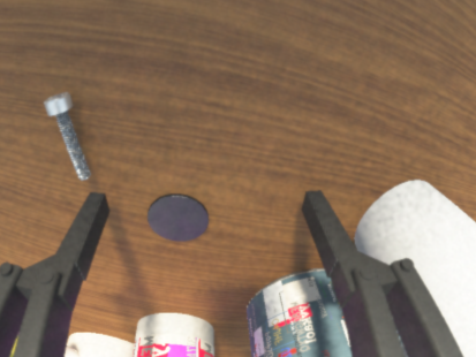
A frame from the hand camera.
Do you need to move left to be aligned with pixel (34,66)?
yep
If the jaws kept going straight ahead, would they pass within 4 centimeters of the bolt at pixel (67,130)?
nope
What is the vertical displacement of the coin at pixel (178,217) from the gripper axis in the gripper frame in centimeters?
1.1 down
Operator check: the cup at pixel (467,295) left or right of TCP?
right
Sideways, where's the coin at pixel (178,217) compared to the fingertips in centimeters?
1.1 to the left
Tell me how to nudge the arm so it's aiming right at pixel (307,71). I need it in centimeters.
3.4 to the right; 4.7 up
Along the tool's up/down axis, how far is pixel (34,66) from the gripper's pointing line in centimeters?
5.2 up
